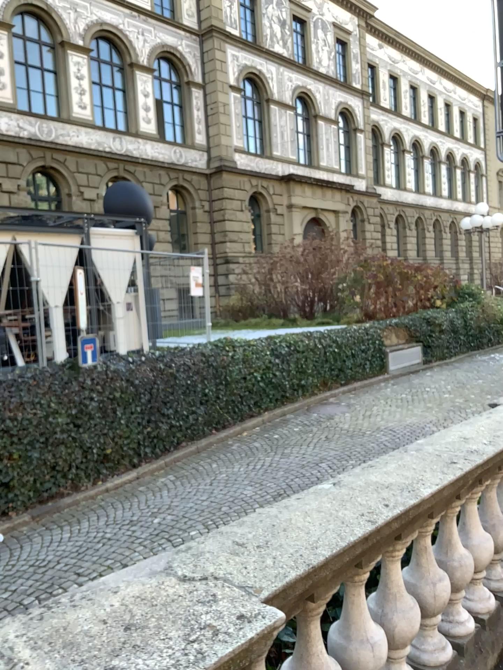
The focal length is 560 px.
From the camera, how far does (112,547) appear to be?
4.69ft

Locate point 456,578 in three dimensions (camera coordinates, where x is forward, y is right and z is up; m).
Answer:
(2.45, 0.90, -1.10)

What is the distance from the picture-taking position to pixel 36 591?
1207 mm

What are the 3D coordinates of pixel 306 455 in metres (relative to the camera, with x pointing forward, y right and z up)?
(2.18, 0.22, -0.50)

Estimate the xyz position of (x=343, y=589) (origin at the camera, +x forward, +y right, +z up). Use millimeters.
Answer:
(1802, 298, -840)

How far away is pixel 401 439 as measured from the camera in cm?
239

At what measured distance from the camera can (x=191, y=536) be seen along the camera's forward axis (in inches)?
57.2

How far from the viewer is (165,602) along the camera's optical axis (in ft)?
3.73

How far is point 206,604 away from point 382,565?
3.32 feet

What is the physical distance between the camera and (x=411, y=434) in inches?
98.0

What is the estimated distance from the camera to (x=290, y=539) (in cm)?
142

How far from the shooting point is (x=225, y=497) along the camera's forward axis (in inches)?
68.5

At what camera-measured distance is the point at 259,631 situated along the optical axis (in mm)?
1083

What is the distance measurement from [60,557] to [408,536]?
3.76 ft
